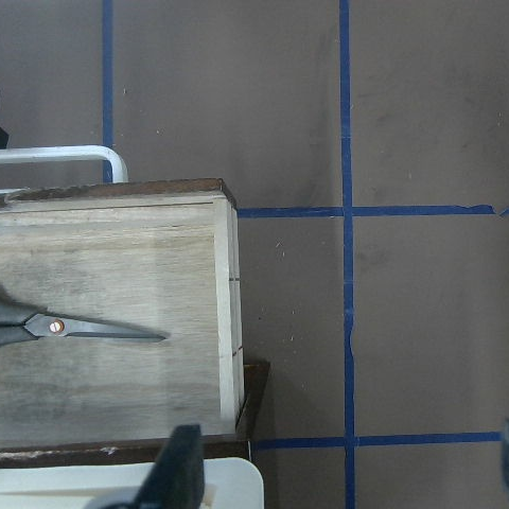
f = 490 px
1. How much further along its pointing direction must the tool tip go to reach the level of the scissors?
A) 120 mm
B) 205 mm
B)
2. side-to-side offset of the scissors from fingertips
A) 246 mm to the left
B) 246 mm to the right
A)
